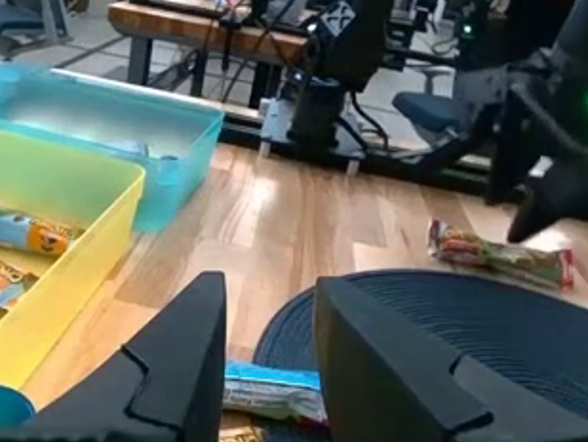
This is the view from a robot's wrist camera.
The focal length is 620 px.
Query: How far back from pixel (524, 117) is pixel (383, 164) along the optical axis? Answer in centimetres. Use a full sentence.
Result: The offset in depth of pixel (383, 164) relative to pixel (524, 117) is 30.1 centimetres.
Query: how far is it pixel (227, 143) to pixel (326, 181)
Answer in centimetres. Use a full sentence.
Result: distance from pixel (227, 143) to pixel (326, 181) is roughly 13.9 centimetres
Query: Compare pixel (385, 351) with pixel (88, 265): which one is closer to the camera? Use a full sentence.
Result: Looking at pixel (385, 351) and pixel (88, 265), what sits nearer the lens is pixel (385, 351).
